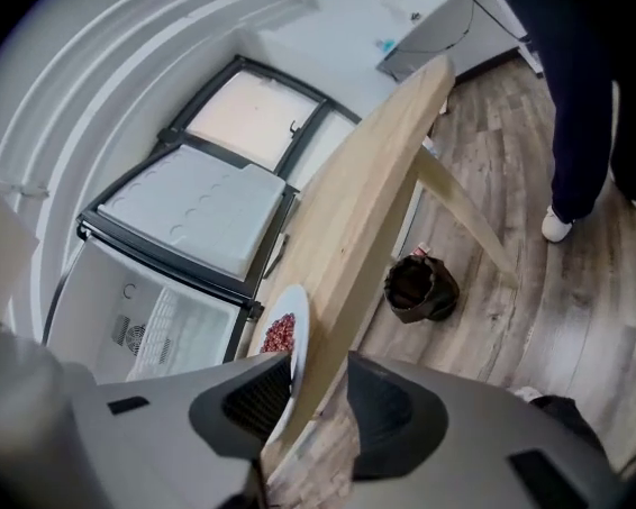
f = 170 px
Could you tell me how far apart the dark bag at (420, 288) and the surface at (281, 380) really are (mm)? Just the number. 736
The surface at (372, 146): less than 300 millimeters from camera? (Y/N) Y
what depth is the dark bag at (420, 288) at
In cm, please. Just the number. 65.4
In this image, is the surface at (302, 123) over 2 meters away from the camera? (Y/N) N
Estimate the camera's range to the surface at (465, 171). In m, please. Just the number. 0.778
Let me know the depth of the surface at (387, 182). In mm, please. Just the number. 126
